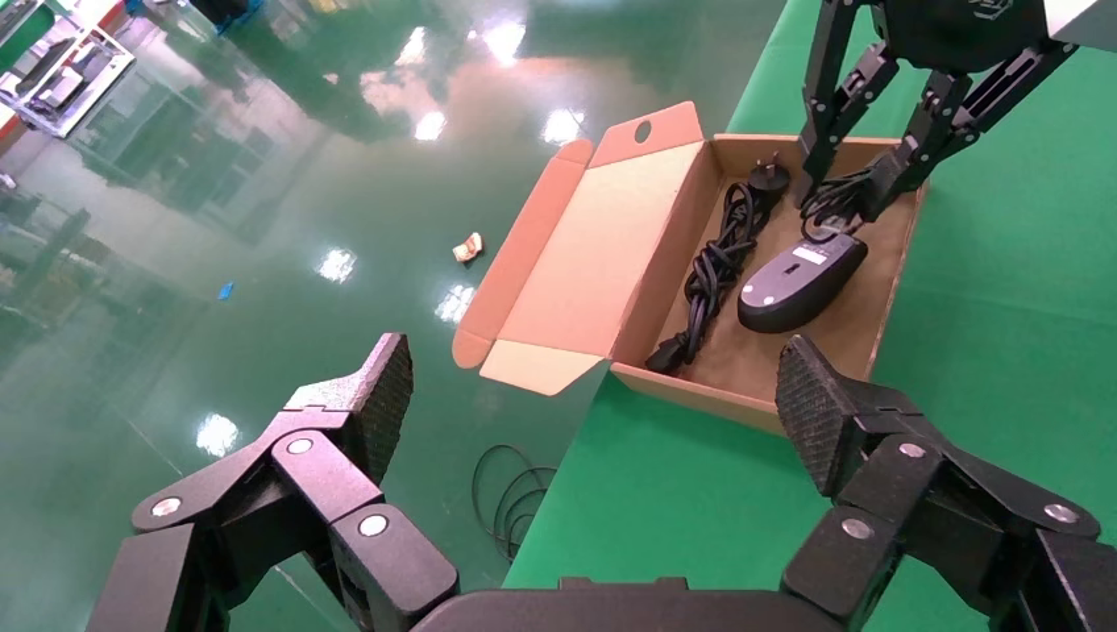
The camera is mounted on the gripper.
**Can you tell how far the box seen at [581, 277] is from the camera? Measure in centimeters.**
It's about 54.4 centimeters away.

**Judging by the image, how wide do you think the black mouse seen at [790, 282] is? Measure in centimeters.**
The black mouse seen at [790, 282]: about 5.2 centimeters.

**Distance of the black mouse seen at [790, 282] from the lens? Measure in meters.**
I'd estimate 0.420 meters.

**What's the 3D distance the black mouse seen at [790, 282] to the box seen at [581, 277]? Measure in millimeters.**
I get 195 millimeters.

